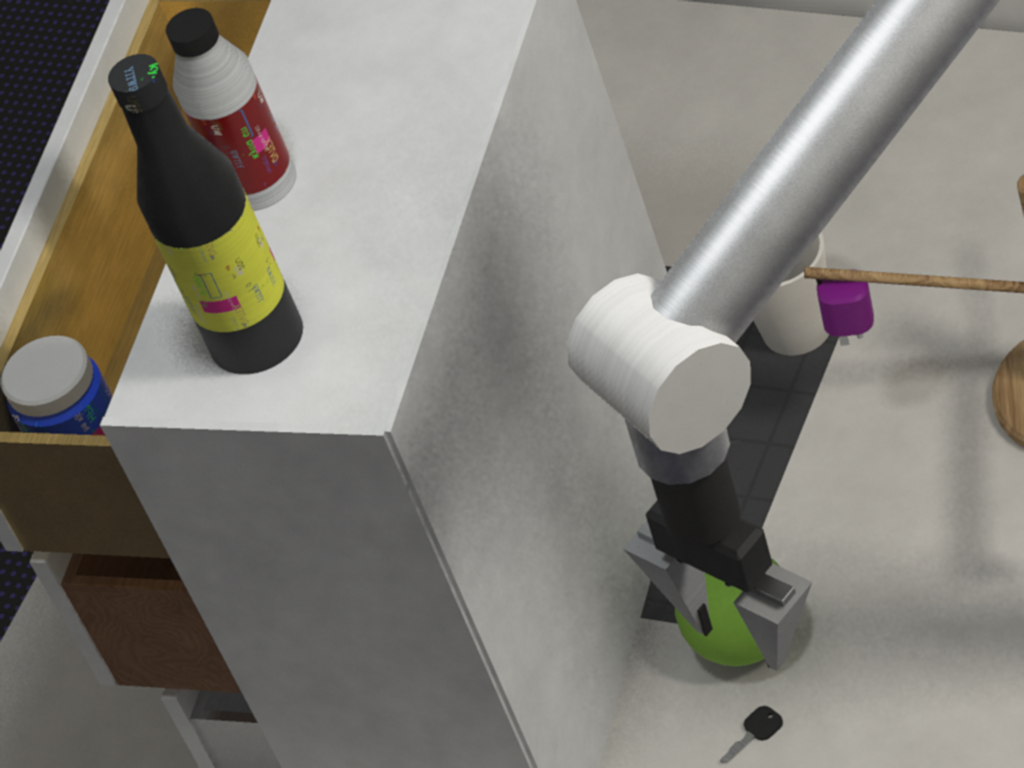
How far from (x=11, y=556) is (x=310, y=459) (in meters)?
1.717

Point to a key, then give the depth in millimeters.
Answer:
(756,729), 2498 millimeters

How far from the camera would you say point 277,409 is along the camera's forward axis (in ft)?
7.140

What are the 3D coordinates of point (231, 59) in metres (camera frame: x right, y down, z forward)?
(-0.172, -0.199, 2.221)

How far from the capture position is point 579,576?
2465mm

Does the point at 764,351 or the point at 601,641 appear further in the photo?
the point at 764,351

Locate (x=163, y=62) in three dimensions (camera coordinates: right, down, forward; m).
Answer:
(-0.242, -0.223, 2.515)

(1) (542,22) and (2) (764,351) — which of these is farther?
(2) (764,351)

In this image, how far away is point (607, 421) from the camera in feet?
8.238

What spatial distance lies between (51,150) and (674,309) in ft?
2.142

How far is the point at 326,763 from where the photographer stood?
245.5cm

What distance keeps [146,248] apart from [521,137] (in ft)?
1.025

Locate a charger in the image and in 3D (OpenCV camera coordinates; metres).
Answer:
(845, 308), at (0.233, -0.053, 2.531)

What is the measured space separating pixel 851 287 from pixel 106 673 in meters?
0.581

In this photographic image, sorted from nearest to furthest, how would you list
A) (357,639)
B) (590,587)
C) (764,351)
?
(357,639)
(590,587)
(764,351)

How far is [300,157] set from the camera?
2315 mm

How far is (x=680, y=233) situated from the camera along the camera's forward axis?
9.276ft

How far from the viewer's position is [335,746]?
2.435 m

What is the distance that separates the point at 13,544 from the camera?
235.5cm
